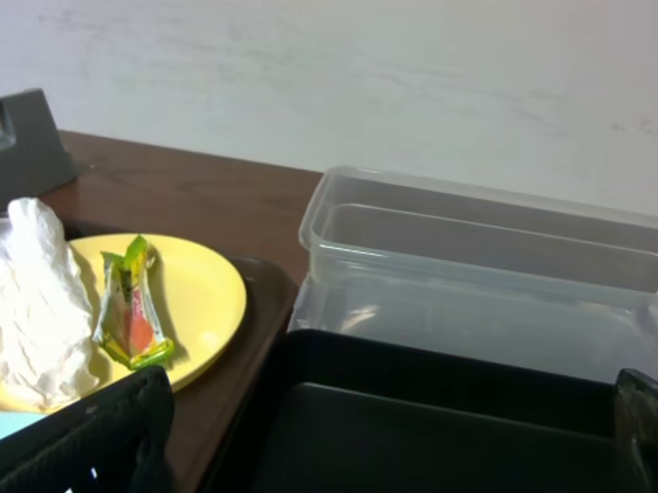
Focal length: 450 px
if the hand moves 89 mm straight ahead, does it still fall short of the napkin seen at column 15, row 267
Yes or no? Yes
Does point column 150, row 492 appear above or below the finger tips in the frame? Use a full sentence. Point column 150, row 492 appears below the finger tips in the frame.
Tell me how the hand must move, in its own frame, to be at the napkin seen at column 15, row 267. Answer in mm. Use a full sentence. The fingertips will meet the napkin seen at column 15, row 267 after a gripper-frame move of 266 mm to the left, 75 mm down and 206 mm forward.
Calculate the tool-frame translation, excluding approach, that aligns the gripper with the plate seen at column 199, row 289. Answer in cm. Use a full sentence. To center the plate seen at column 199, row 289 on the tool axis, the gripper moves 15.2 cm to the left and 11.1 cm down.
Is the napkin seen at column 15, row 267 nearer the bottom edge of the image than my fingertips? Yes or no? No.
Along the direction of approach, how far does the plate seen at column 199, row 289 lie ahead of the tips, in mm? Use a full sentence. Along where the gripper points, the separation between its tips and the plate seen at column 199, row 289 is 238 mm.
